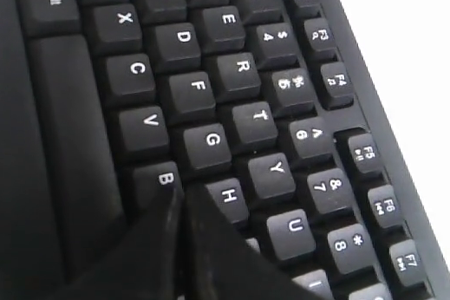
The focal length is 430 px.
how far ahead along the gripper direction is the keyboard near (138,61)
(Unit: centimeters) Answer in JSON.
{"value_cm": 4.0}
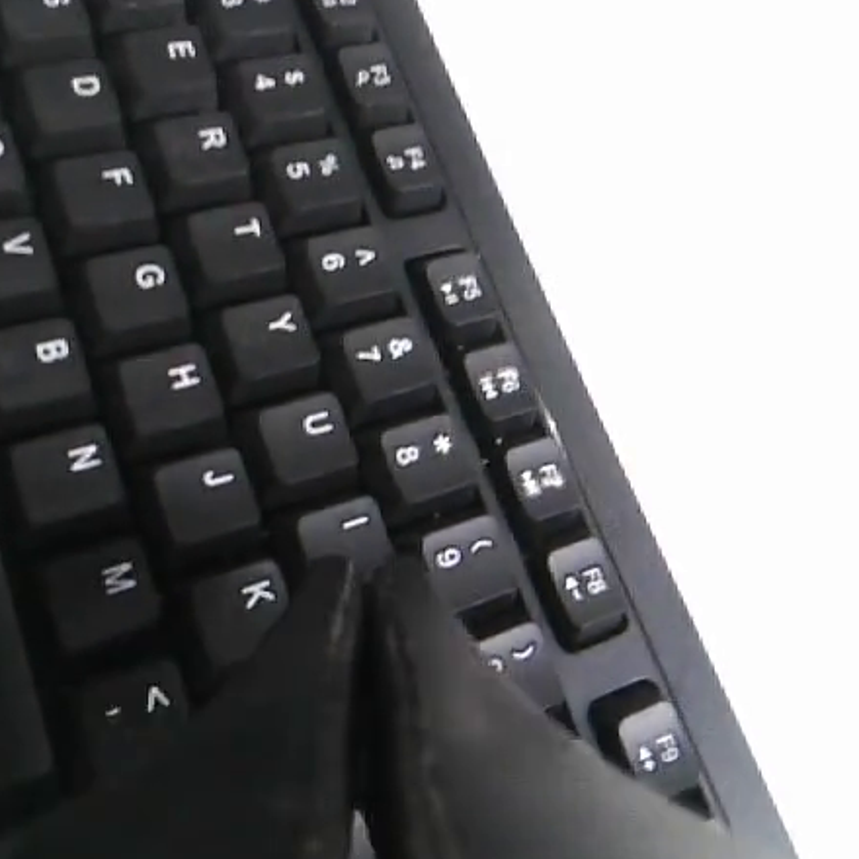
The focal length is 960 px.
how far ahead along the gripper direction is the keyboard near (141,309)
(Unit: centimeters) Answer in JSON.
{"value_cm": 5.8}
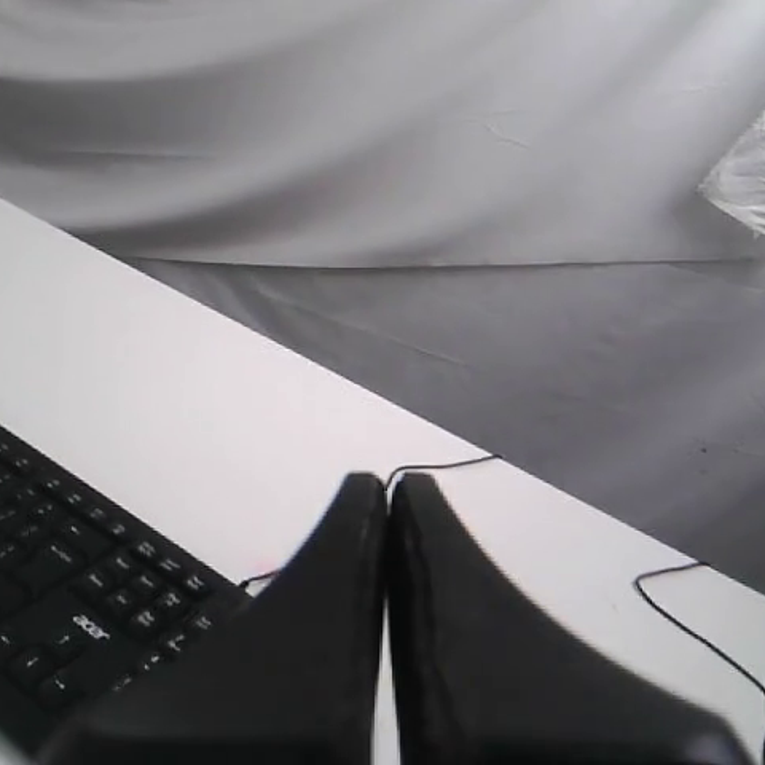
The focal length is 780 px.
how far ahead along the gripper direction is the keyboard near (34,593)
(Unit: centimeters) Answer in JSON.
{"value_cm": 25.1}
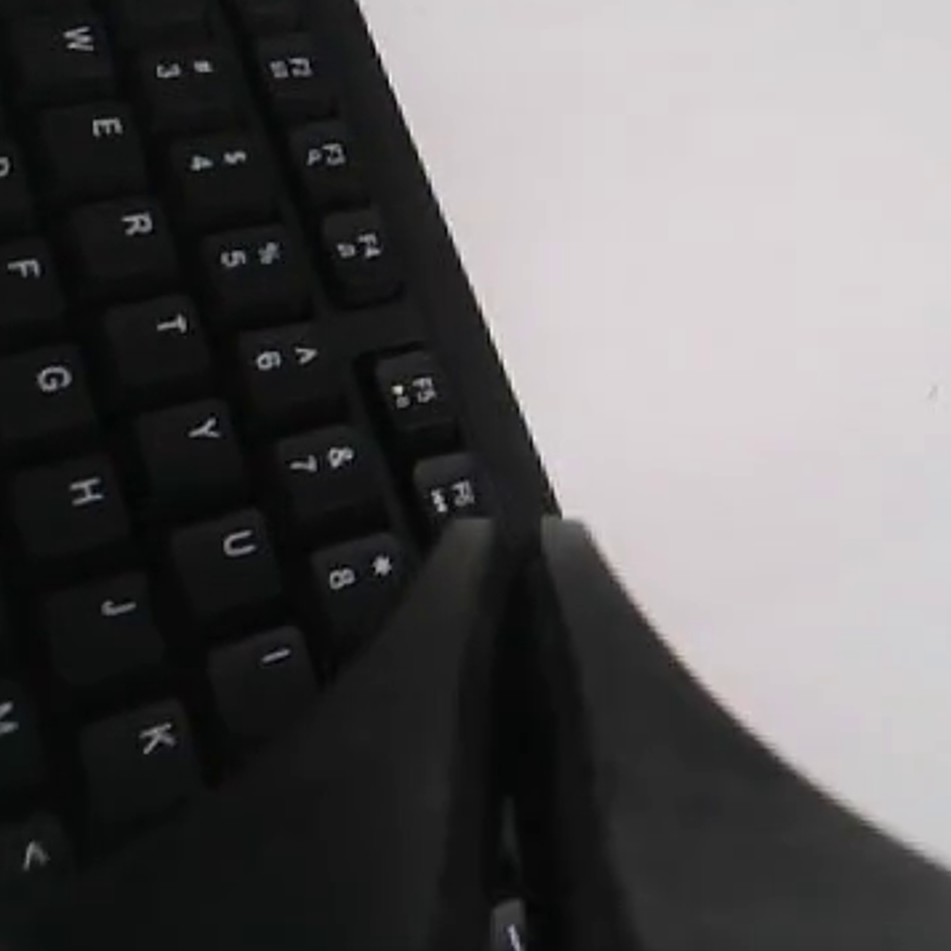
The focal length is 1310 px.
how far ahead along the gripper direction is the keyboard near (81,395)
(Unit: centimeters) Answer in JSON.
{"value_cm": 8.5}
